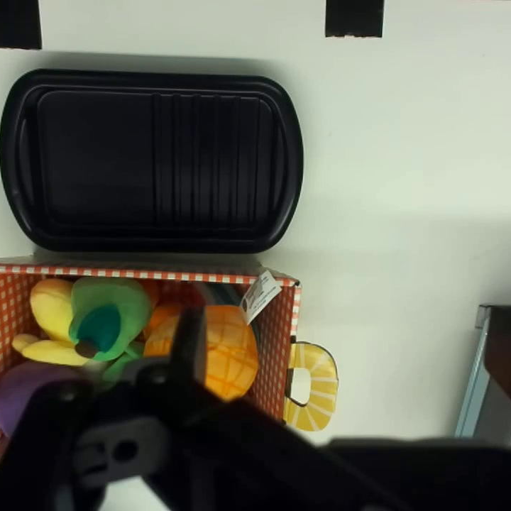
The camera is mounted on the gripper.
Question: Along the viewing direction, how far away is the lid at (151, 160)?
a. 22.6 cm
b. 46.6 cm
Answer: b

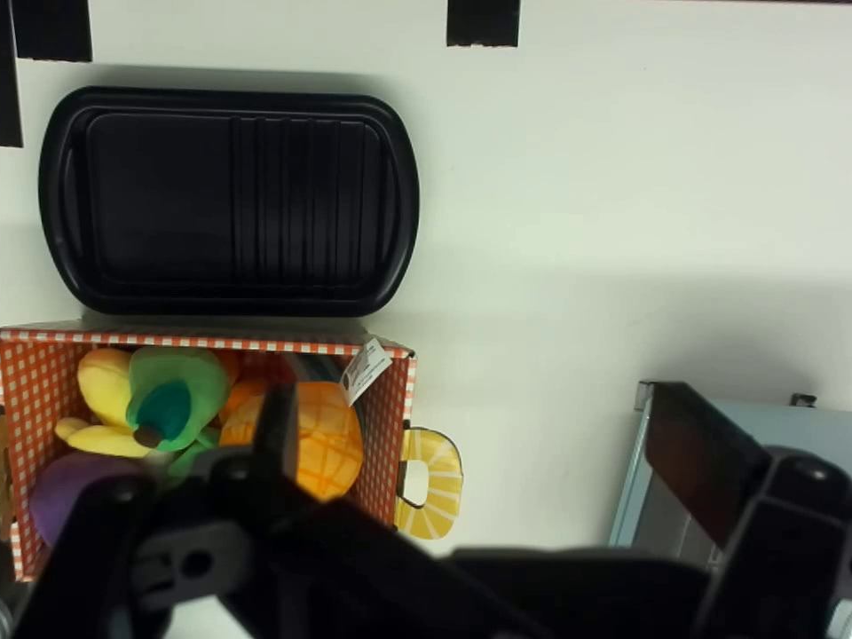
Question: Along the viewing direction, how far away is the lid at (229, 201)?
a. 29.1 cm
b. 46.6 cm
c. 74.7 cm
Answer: b

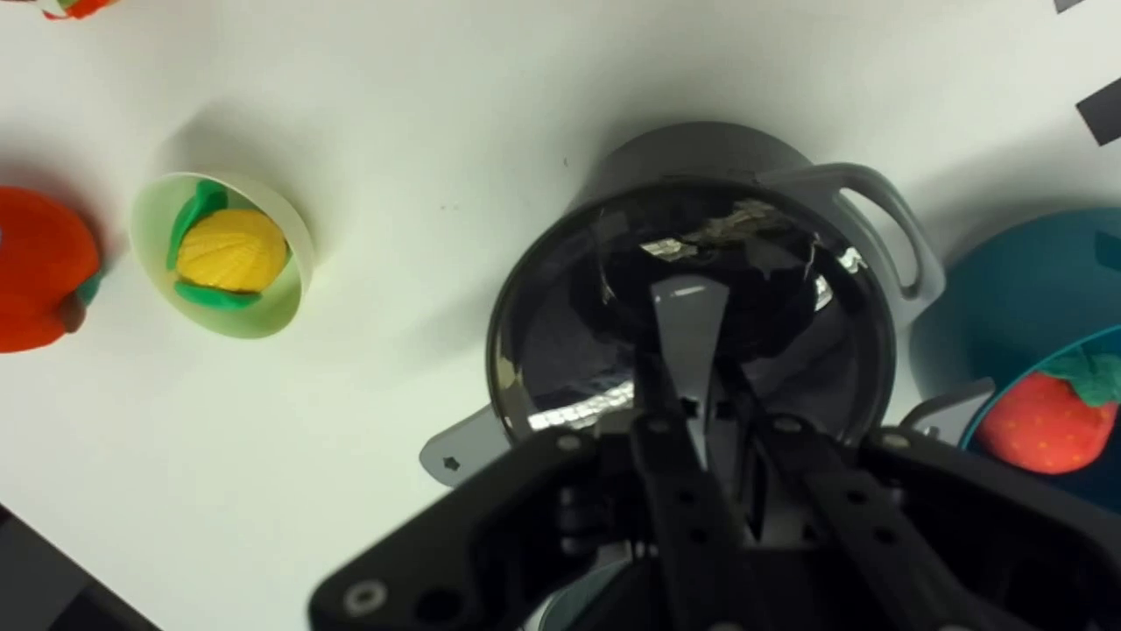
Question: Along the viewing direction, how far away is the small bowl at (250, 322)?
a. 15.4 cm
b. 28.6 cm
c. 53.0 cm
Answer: b

